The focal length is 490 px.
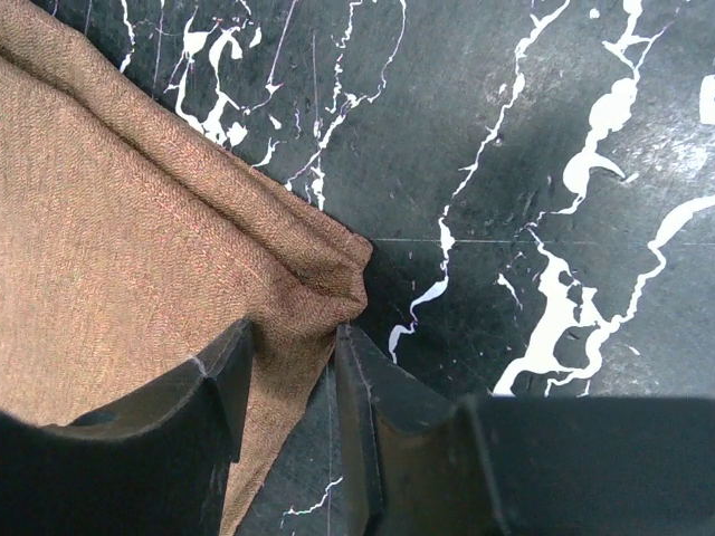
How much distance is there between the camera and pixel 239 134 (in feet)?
0.53

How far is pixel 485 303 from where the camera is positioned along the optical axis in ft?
0.48

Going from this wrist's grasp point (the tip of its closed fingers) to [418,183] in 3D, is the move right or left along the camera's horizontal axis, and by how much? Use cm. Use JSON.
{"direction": "right", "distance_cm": 3.8}

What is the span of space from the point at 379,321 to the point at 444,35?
8.6 cm

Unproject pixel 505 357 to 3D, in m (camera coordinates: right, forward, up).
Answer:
(0.044, 0.148, -0.027)

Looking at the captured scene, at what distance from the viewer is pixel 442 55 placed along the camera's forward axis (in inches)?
5.29

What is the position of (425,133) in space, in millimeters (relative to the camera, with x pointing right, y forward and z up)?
(19, 141, 38)

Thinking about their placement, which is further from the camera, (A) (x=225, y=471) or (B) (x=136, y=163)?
(B) (x=136, y=163)

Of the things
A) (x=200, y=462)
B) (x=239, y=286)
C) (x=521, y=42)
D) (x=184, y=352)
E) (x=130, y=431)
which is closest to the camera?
(x=130, y=431)

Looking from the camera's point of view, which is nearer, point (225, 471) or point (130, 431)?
point (130, 431)

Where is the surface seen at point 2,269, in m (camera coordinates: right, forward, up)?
(-0.168, 0.214, -0.001)

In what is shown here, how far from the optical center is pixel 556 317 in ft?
0.46

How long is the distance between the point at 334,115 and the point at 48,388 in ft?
0.61

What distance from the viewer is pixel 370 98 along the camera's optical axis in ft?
0.47

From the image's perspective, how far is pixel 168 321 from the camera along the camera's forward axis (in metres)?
0.18

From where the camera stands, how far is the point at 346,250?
6.01 inches

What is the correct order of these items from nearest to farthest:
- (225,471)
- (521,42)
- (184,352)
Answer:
1. (225,471)
2. (521,42)
3. (184,352)

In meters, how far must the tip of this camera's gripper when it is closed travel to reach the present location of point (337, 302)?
0.02

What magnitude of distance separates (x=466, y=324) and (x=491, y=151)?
51mm

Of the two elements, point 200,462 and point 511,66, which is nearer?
point 200,462

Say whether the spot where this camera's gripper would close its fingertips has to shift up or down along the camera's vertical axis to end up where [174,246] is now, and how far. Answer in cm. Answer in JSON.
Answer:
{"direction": "up", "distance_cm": 2.7}

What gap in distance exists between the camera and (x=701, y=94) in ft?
0.39

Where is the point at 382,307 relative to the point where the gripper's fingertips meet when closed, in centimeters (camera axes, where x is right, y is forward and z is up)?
(2.9, 1.0, 0.6)

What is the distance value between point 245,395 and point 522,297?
8.4 centimetres

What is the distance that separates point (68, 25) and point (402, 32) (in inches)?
5.15

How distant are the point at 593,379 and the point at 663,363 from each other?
0.67 inches

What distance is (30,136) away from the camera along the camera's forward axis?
175 millimetres
